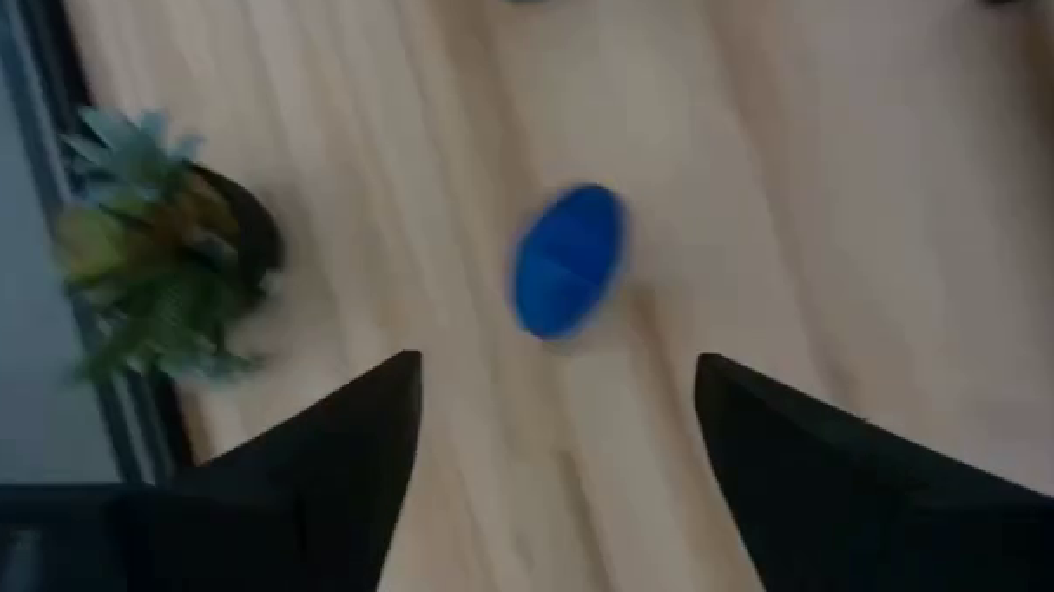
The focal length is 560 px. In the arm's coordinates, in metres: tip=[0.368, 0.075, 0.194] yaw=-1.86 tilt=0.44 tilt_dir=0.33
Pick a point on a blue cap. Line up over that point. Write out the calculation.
Blue cap: pixel (568, 283)
Going straight down, the gripper lands at: (640, 322)
Gap right in the image ≈ -0.022 m
Gap up in the image ≈ 0.020 m
Image right, in the arm's axes = (cos(yaw), sin(yaw)) = (cos(-1.86), sin(-1.86)) = (-0.285, -0.958)
Image up, in the arm's axes = (-sin(yaw), cos(yaw)) = (0.958, -0.285)
Move = gap right × image right + gap up × image up = -0.022 × (-0.285, -0.958) + 0.020 × (0.958, -0.285) = (0.025, 0.015) m
New position = tip + move = (0.368, 0.075) + (0.025, 0.015) = (0.393, 0.090) m
Distance to move = √(0.025² + 0.015²) = 0.029 m
Lined up before the move (within 0.02 m)? 0.029 ≥ 0.02, so no
